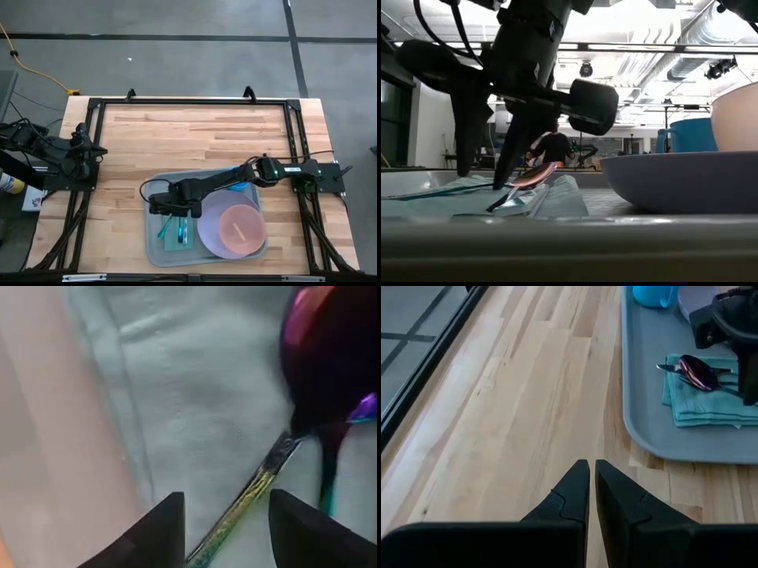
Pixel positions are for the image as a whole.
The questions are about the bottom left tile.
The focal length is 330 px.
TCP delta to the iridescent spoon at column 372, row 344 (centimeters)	right by 3.3; up by 5.1; back by 1.1
